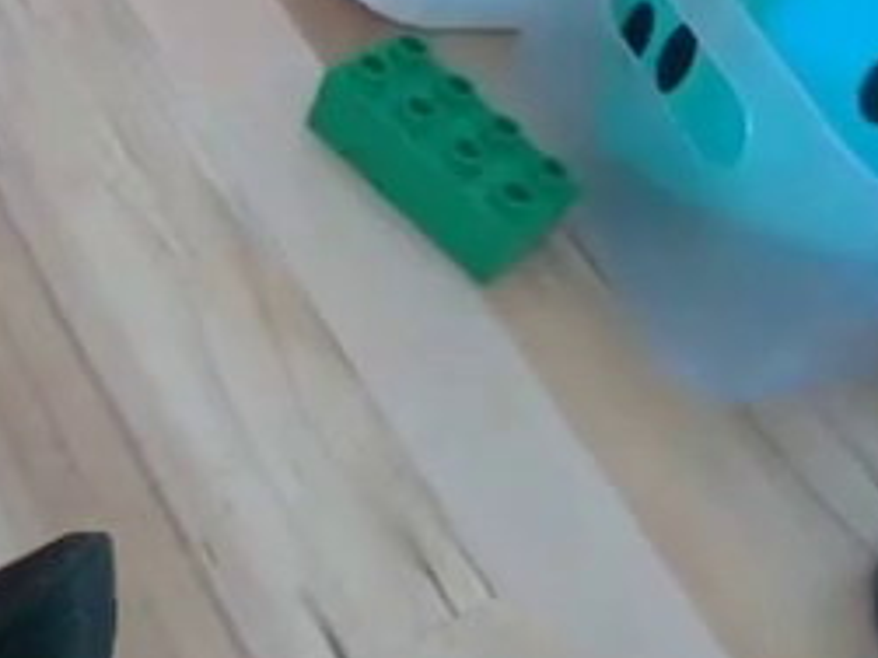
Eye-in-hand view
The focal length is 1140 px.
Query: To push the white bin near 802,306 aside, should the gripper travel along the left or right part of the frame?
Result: right
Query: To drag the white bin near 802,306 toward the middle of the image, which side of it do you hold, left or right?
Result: left
